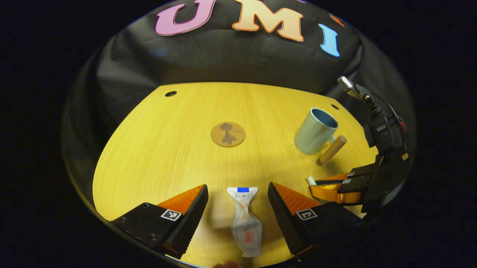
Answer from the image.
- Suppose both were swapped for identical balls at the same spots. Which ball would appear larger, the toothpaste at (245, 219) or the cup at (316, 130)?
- The toothpaste
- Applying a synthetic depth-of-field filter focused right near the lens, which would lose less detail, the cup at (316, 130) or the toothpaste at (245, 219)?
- The toothpaste
